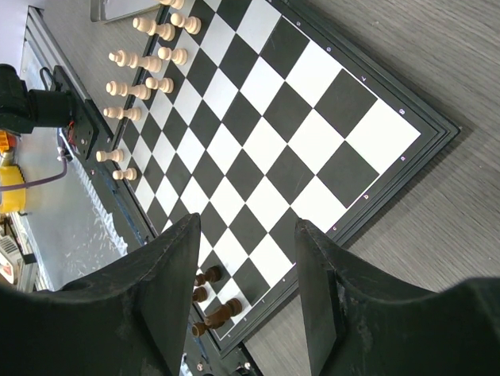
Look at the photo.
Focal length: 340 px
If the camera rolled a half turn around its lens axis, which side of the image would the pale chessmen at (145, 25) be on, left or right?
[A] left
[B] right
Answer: B
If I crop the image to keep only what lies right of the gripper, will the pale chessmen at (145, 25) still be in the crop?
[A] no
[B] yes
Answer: A
